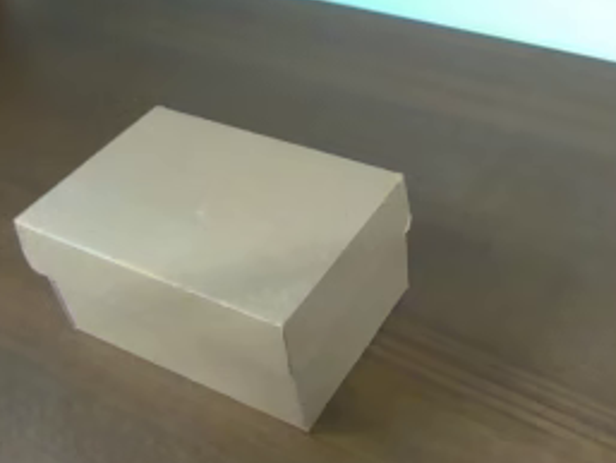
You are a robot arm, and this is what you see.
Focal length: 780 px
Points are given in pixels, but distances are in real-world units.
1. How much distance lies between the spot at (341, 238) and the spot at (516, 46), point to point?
Best guess: 42.6cm.
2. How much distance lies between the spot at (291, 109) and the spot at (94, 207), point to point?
Best guess: 29.0cm.
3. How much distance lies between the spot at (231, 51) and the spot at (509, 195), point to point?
Best guess: 36.3cm.
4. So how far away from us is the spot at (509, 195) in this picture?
Maybe 60.4cm.
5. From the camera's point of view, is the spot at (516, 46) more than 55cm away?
Yes
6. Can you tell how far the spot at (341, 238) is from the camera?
44.0cm, roughly.
